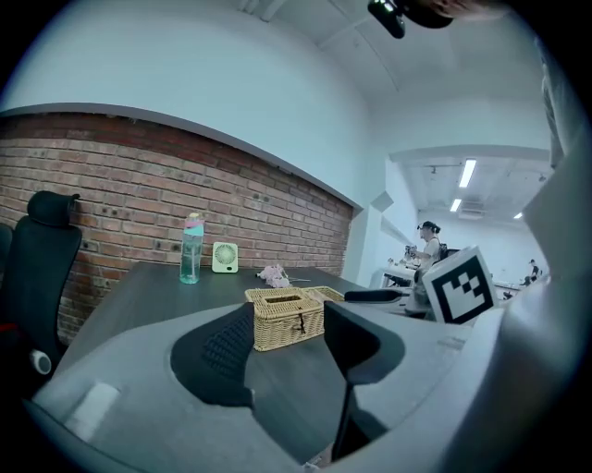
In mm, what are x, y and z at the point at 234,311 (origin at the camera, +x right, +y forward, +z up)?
(-39, 79, -50)

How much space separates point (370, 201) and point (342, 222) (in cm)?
38.1

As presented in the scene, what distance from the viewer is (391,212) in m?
2.12

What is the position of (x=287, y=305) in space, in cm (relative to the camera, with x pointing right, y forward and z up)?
(-1.7, 30.9, -16.9)

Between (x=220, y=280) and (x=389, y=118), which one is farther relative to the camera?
(x=389, y=118)

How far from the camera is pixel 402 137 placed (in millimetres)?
1230

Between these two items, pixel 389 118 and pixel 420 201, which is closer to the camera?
pixel 389 118

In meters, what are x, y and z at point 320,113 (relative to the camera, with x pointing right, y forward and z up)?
(0.208, 0.897, 0.964)

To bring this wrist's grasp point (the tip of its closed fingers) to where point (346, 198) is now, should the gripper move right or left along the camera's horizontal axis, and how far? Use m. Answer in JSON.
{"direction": "right", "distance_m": 0.473}

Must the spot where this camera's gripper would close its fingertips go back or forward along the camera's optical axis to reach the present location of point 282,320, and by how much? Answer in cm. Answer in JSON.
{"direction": "forward", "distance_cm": 15.9}

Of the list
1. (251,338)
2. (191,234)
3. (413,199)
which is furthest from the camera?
(413,199)

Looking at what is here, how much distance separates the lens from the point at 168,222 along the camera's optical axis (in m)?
0.55

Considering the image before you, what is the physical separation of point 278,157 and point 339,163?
0.62 meters

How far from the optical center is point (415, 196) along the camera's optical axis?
3984 millimetres

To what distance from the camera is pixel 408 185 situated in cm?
316.2

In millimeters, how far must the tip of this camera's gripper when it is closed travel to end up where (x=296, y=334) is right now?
267

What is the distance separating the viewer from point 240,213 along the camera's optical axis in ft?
2.56

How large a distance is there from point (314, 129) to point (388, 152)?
112.3 cm

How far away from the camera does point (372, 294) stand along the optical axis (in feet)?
0.66

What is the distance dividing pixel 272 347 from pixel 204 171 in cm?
80.7

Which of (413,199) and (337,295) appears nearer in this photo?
(337,295)

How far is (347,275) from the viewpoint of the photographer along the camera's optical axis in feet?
4.83

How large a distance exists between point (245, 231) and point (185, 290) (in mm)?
469

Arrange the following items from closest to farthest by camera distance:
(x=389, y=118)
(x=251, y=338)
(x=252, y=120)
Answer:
(x=251, y=338), (x=252, y=120), (x=389, y=118)

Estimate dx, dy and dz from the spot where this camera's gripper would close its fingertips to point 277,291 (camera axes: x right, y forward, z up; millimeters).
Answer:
(-57, 269, -110)

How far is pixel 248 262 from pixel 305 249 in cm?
48.4

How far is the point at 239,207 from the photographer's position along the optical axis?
2.516ft
